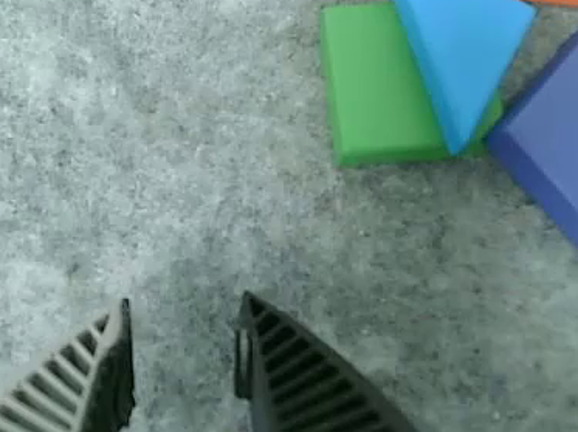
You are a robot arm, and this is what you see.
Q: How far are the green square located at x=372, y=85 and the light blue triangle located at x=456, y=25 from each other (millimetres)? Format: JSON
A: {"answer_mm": 19}
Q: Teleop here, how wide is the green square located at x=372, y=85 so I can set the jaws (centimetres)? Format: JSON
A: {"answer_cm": 1.9}
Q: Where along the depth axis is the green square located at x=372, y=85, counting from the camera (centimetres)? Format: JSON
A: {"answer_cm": 14.3}
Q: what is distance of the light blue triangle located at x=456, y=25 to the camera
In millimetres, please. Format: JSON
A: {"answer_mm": 137}
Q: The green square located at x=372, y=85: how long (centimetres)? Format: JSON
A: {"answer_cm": 3.3}
